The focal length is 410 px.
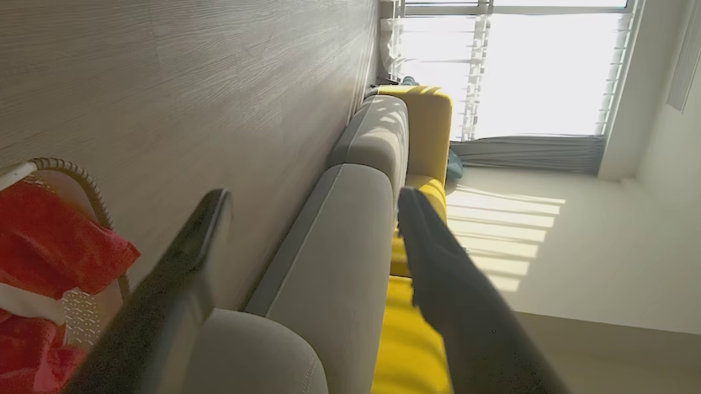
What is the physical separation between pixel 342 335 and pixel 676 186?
12.320ft

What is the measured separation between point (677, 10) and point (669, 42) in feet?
0.877

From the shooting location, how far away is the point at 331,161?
6.663 feet

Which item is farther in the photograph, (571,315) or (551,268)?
(551,268)

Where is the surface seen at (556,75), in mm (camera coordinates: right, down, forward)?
(1897, -1124, 3789)

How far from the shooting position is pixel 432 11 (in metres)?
3.637

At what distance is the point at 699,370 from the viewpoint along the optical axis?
2.548m

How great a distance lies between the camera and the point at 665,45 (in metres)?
3.530

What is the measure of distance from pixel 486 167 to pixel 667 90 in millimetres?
1686

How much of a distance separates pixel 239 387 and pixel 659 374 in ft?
9.307

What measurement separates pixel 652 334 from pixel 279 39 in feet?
8.567

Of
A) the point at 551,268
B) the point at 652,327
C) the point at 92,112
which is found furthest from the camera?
the point at 551,268

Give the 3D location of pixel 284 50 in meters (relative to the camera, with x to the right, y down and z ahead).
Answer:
(-0.221, -0.490, 1.322)

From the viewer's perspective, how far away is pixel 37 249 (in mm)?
358

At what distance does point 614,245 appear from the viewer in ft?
10.241

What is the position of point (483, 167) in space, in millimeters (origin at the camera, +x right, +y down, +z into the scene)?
(1295, -292, 4116)

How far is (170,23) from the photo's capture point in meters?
0.709

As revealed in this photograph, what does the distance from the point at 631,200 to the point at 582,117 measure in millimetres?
852

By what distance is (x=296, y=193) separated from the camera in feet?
5.230

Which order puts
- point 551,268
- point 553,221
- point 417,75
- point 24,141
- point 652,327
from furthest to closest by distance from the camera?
1. point 417,75
2. point 553,221
3. point 551,268
4. point 652,327
5. point 24,141

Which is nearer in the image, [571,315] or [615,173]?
[571,315]

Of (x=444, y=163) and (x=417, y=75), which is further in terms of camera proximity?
(x=417, y=75)

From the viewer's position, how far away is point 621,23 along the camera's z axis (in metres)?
3.549
